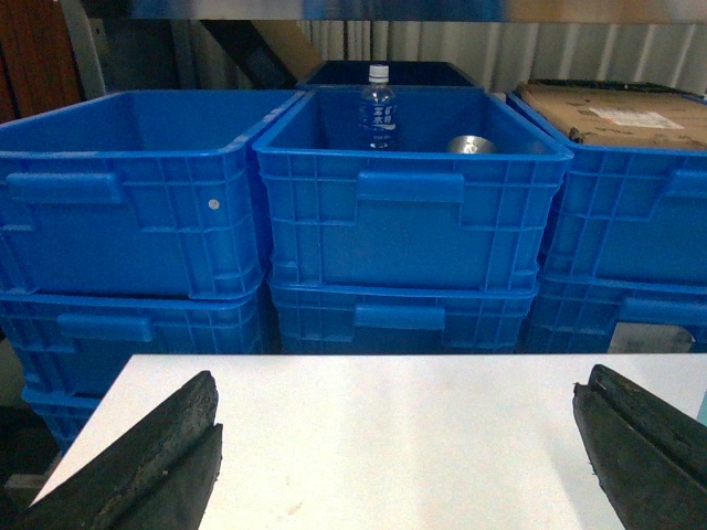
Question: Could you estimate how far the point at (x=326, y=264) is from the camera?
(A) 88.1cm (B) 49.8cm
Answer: (B) 49.8cm

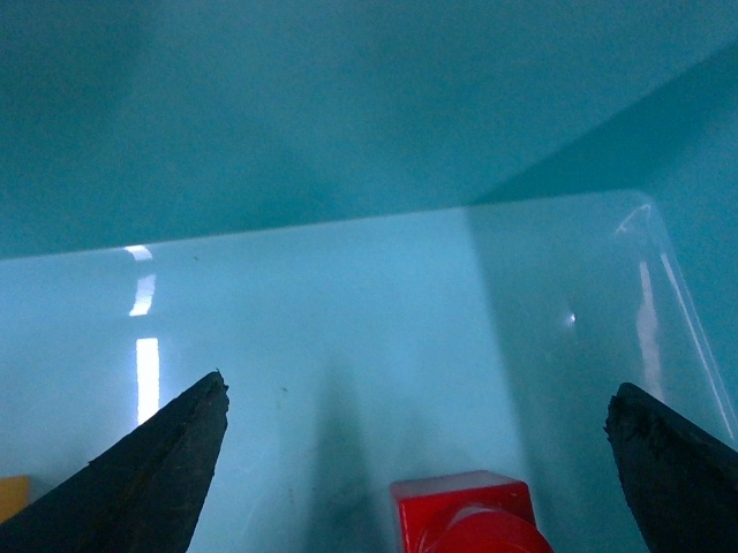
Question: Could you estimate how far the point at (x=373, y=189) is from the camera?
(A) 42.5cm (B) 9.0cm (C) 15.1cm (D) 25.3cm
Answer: (C) 15.1cm

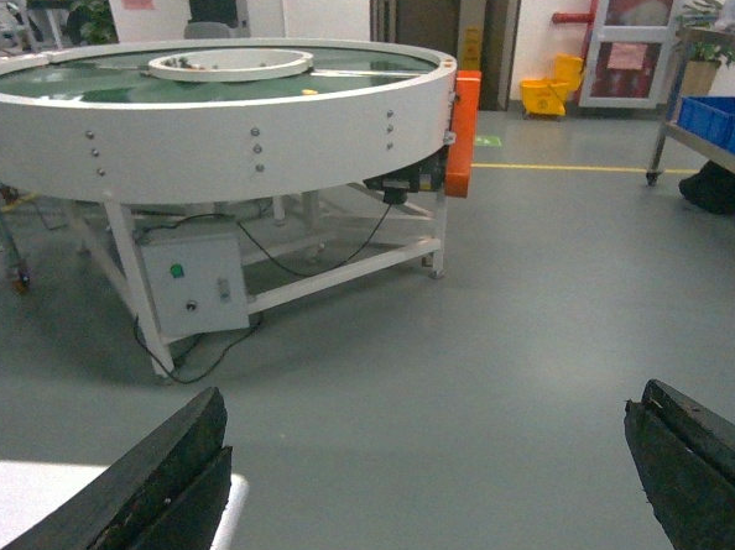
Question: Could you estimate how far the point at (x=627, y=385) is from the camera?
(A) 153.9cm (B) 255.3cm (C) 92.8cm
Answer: (A) 153.9cm

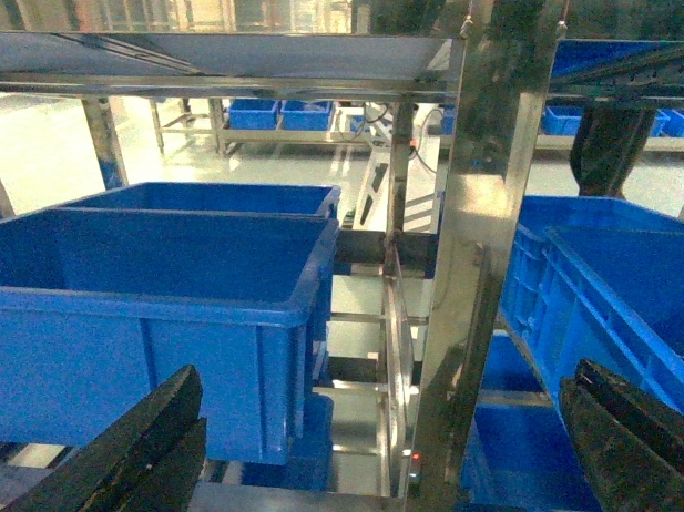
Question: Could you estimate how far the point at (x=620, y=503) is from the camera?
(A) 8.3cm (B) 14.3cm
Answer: (A) 8.3cm

